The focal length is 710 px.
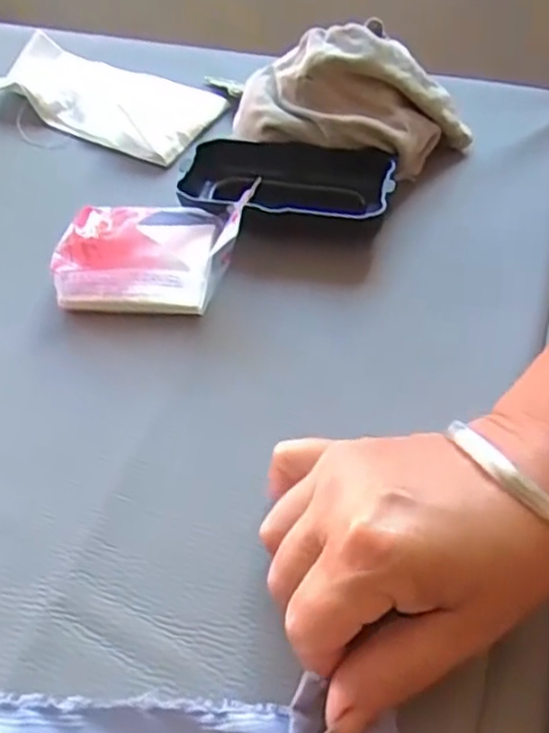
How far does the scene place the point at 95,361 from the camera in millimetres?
347

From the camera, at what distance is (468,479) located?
0.23m

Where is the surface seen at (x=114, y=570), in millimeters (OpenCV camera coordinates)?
(-62, 79, 285)

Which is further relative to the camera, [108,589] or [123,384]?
[123,384]

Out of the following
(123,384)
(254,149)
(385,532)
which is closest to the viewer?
(385,532)

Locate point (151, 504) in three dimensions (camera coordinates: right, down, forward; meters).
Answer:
(-0.051, 0.057, 0.302)

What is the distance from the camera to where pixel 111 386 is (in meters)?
0.34

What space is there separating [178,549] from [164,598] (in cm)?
1.9

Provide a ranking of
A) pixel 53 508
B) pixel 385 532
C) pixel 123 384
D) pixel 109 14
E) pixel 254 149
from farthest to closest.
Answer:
1. pixel 109 14
2. pixel 254 149
3. pixel 123 384
4. pixel 53 508
5. pixel 385 532

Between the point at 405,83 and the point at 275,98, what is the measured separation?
0.07m

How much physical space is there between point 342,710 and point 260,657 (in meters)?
0.04

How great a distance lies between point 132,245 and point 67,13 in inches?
66.47

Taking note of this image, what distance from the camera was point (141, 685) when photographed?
0.853 feet

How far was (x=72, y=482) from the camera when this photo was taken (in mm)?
310

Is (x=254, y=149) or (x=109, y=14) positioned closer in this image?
(x=254, y=149)

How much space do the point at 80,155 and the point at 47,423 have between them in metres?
0.19

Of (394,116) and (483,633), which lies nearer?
(483,633)

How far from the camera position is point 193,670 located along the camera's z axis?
262 mm

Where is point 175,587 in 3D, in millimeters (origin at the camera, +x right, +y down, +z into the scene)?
(-38, 84, 280)

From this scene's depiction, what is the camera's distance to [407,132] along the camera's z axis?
37.3cm

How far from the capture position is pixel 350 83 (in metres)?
0.37

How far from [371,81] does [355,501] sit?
0.800ft

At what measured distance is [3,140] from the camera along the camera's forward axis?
1.495 feet
